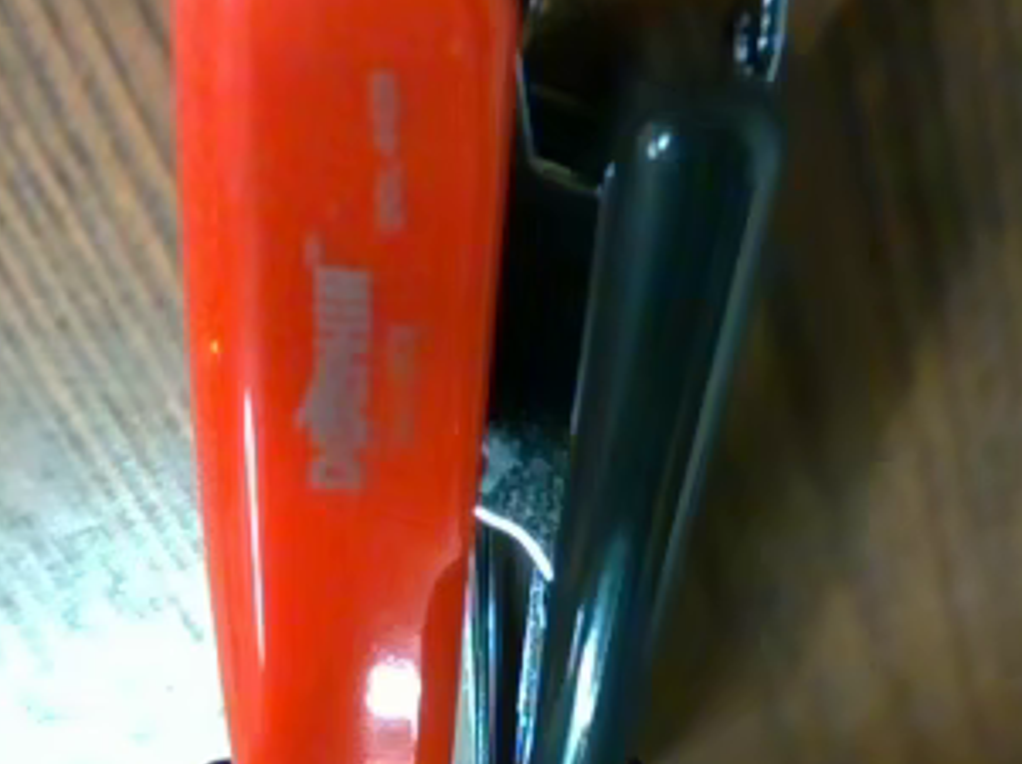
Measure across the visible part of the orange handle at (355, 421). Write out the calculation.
Actual span ≈ 1.6 cm
Opposite edges: (195, 421), (480, 421)
Span in pixels = 480 - 195 = 285 px
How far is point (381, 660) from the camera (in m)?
0.068
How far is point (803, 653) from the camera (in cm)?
9.5
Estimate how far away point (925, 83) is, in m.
0.070
